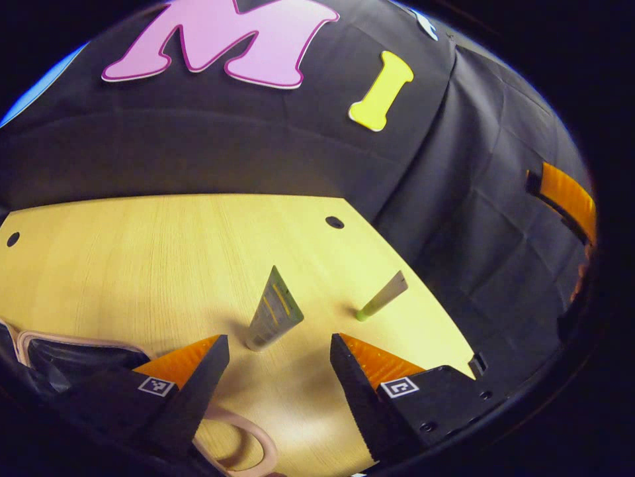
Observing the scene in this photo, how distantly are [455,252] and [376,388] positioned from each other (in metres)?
0.78

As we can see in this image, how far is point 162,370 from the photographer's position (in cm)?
6.3

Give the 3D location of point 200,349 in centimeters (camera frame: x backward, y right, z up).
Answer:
(-9.4, -6.6, -7.5)

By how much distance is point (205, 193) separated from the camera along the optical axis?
15.90 inches

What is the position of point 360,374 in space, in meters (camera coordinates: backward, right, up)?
(-0.083, 0.025, -0.075)

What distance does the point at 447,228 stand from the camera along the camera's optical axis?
623 mm

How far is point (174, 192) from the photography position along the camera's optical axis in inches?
14.11

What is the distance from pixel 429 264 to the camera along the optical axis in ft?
2.45

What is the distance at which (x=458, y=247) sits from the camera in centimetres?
65.3

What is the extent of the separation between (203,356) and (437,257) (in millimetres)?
813

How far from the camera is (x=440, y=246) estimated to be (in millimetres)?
678

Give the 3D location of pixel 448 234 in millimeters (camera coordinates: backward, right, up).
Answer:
(-633, 459, 18)

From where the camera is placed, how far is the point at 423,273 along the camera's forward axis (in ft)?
2.57

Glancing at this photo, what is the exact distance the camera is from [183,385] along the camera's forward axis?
57mm
